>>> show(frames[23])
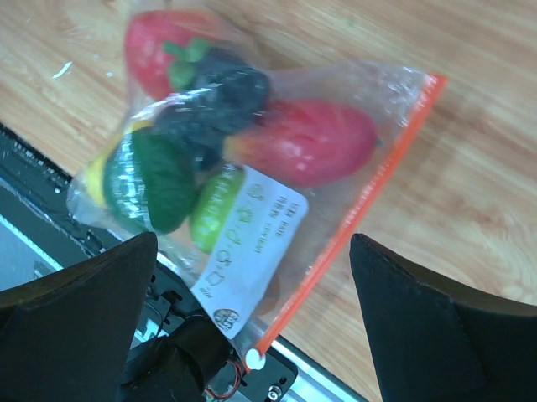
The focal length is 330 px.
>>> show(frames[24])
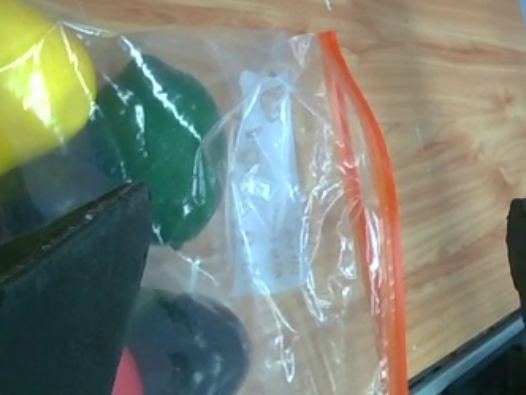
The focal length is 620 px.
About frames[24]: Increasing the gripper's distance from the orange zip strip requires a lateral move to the left.
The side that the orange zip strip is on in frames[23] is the right.
